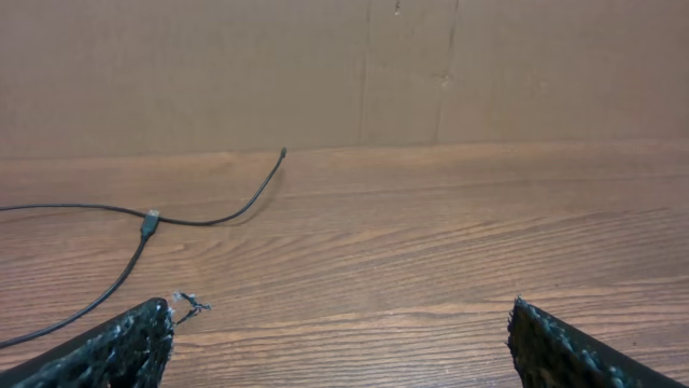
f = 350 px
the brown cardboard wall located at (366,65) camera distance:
575 mm.
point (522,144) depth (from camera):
677 mm.
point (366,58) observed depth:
569 mm.
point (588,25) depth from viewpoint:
605 mm.
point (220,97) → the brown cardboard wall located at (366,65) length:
243 mm.
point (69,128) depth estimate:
542 mm.
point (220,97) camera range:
559 mm.
